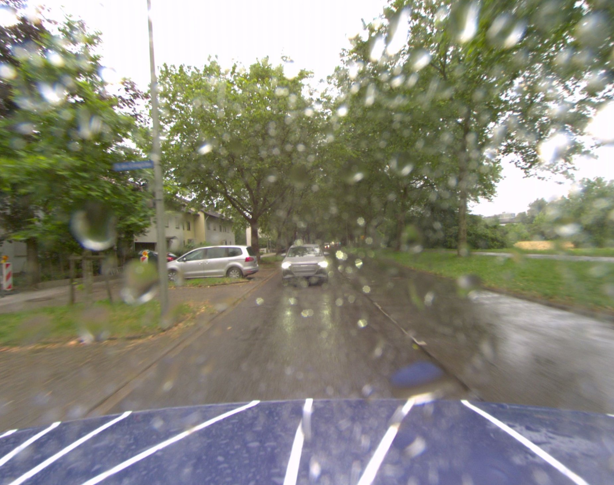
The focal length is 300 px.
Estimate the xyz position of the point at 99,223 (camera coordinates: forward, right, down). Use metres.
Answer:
(7.05, -4.79, -0.43)

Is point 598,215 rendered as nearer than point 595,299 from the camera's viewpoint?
No

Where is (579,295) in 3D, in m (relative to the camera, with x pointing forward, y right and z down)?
(7.19, 6.56, 1.28)

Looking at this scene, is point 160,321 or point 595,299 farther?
point 595,299

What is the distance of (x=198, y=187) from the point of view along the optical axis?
23.9 meters

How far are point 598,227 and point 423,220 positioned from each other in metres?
19.9

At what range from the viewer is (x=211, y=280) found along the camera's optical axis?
13112mm

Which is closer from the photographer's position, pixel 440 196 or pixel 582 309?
pixel 582 309

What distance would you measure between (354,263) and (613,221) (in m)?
34.4

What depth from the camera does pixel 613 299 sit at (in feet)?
21.5

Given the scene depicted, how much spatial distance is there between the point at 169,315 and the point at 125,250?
14794 millimetres

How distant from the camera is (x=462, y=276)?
1188 cm

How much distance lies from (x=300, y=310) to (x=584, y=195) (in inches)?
3243

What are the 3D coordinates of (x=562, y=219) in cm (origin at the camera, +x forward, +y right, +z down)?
(6171, 5244, -473)

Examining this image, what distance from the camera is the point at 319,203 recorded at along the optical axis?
196 ft

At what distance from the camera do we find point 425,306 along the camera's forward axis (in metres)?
7.73

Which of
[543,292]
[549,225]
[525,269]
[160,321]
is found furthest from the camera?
[549,225]

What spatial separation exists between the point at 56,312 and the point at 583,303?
12964mm

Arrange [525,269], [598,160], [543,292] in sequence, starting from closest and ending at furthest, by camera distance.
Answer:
1. [543,292]
2. [525,269]
3. [598,160]

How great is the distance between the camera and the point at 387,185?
28.8 metres

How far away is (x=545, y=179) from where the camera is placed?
60.1ft

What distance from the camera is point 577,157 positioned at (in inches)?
718

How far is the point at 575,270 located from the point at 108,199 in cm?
1425
